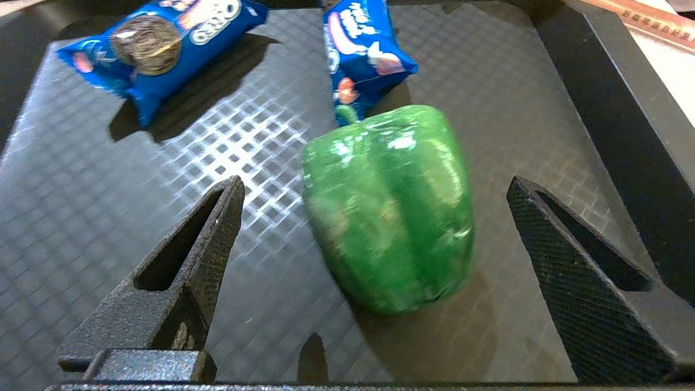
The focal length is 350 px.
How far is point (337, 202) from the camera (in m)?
0.129
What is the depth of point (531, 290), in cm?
17.9
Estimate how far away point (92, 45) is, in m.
0.202
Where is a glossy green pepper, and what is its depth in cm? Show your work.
Location: (387, 191)
Edges: (364, 120), (423, 304)
Size in the image = √((423 - 364)² + (304 - 120)²) = 193 px
Physical size ≈ 7.6 cm
Depth = focal length × physical size / size in the image = 350 × 7.6 / 193 = 13.8 cm
